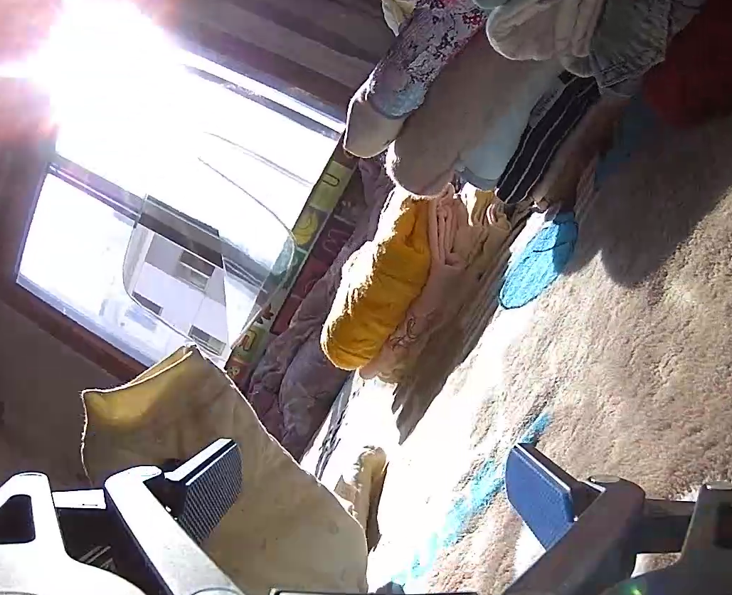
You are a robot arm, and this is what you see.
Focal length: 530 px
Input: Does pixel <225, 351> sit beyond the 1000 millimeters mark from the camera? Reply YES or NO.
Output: YES.
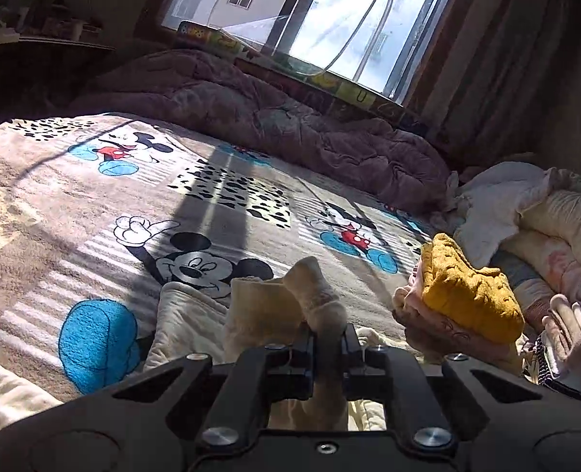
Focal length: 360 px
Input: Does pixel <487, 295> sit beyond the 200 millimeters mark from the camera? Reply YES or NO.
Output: YES.
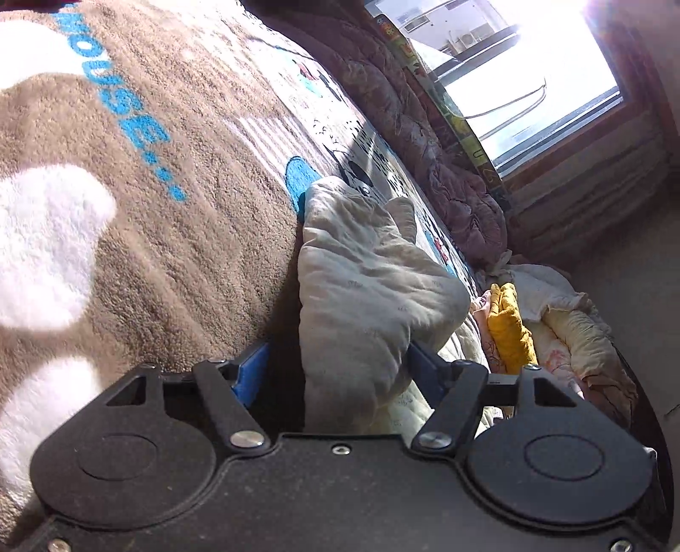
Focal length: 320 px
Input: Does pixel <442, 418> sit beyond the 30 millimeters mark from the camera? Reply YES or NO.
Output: YES.
